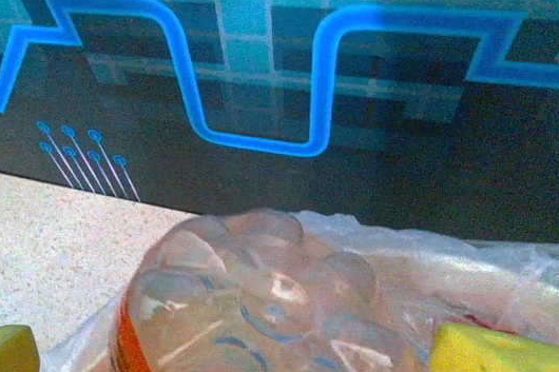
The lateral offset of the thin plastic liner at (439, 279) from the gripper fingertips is 7.7cm to the right.
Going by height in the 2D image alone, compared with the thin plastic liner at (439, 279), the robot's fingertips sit lower.
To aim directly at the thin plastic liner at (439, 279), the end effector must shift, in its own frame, down.
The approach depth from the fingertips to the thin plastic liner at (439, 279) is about 5.3cm.
